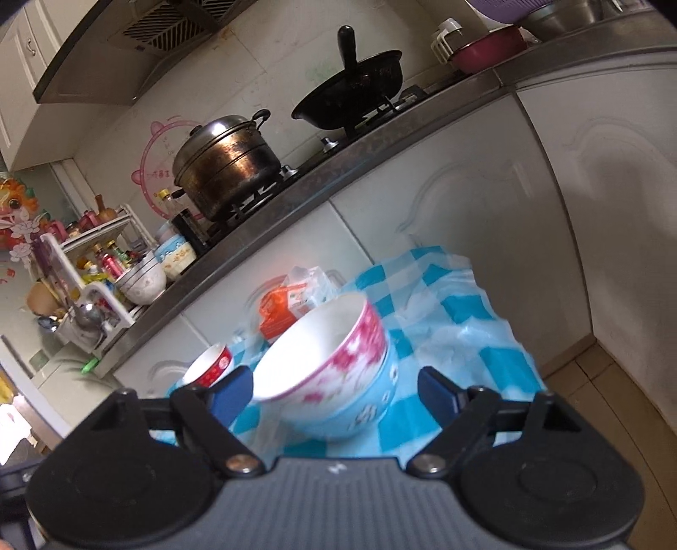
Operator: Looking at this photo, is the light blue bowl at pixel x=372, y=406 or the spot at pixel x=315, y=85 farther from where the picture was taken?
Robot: The spot at pixel x=315, y=85
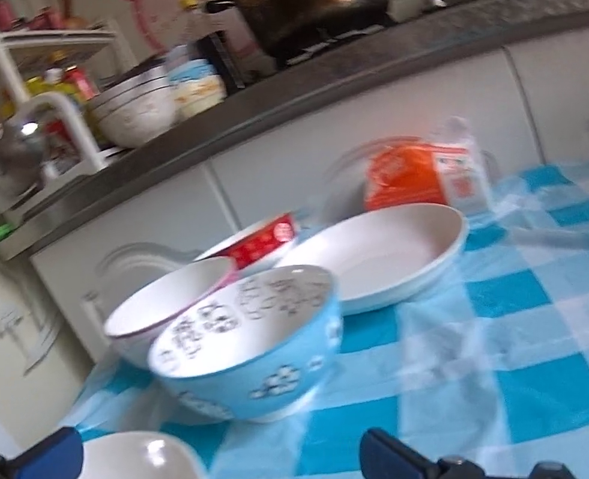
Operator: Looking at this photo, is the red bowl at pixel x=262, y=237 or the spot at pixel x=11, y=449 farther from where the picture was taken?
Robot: The spot at pixel x=11, y=449
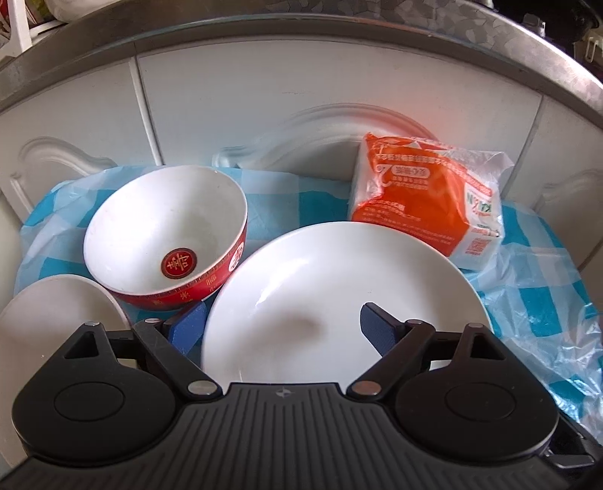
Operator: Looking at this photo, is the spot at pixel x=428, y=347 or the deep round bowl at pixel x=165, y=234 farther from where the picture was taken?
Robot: The deep round bowl at pixel x=165, y=234
